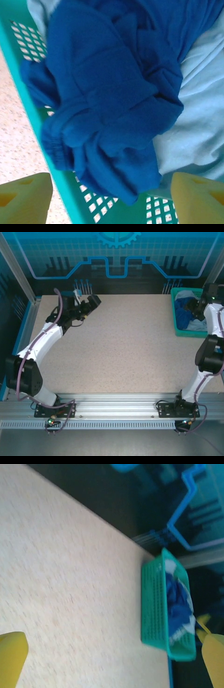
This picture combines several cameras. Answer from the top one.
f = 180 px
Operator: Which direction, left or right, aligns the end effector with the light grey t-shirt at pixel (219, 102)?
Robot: right
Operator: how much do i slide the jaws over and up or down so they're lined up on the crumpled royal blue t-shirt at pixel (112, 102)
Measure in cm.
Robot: right 0.1 / up 2.3
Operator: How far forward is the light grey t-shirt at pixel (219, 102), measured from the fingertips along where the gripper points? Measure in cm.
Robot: 8.7
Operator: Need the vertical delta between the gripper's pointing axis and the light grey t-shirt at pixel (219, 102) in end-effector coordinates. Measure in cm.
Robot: up 0.7
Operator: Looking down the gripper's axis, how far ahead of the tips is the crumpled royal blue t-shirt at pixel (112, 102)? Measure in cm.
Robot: 4.9
